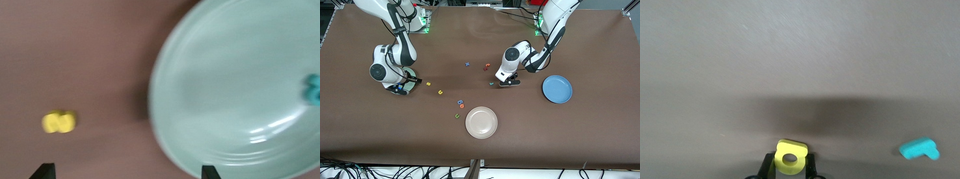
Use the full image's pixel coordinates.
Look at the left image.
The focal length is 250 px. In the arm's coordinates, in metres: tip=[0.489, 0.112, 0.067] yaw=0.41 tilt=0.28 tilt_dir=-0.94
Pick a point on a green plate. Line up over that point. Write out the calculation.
Green plate: pixel (250, 71)
Going straight down, the gripper lands at: (129, 115)
Error right in the picture: about 0.107 m
Error up in the picture: about 0.040 m
Picture right, in the arm's axes = (cos(yaw), sin(yaw)) = (cos(0.41), sin(0.41)) = (0.917, 0.399)
Picture up, in the arm's axes = (-sin(yaw), cos(yaw)) = (-0.399, 0.917)
Move = error right * picture right + error up * picture up = 0.107 * (0.917, 0.399) + 0.040 * (-0.399, 0.917) = (0.082, 0.079) m
Goal = tip + move = (0.489, 0.112) + (0.082, 0.079) = (0.571, 0.191) m
Length of the move = sqrt(0.082^2 + 0.079^2) = 0.114 m
Already lined up (within 0.02 m)? 0.114 >= 0.02, so no
